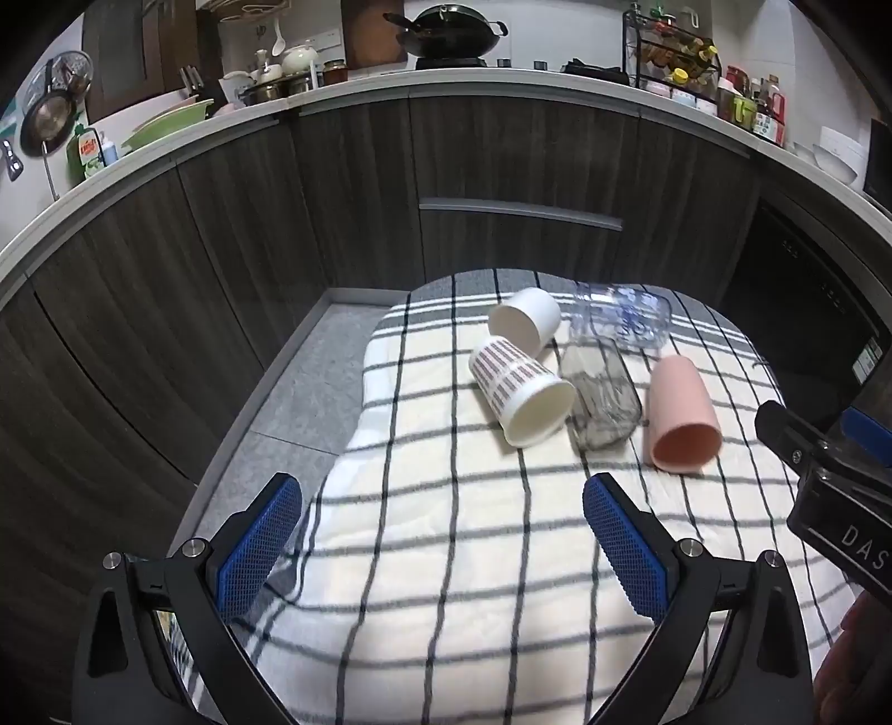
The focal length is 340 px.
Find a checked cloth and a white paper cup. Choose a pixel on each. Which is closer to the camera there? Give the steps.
Checked cloth: pixel (444, 582), depth ≈ 22.5 cm
White paper cup: pixel (531, 401), depth ≈ 26.5 cm
Comparison: 22.5 < 26.5
Closer: checked cloth
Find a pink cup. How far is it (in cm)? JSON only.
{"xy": [692, 409], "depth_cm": 23.5}
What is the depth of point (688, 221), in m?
0.71
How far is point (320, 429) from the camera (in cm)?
91.5
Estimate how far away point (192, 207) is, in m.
0.54
